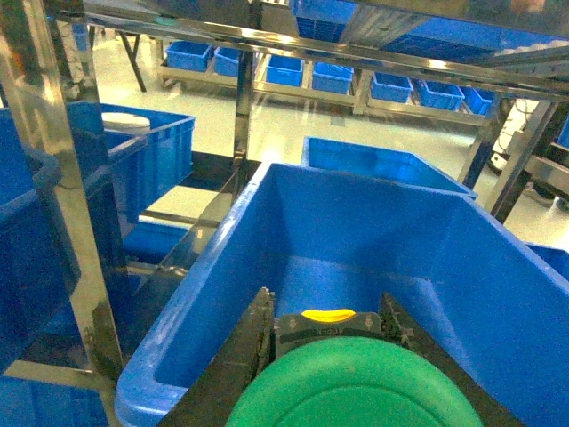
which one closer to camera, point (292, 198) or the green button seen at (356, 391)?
The green button seen at (356, 391).
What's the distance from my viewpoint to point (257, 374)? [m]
0.073 metres.
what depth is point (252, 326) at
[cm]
8.0 centimetres.
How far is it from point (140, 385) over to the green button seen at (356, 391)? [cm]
15.6 centimetres.
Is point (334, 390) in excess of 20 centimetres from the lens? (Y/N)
N.
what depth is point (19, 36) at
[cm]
19.8 centimetres.
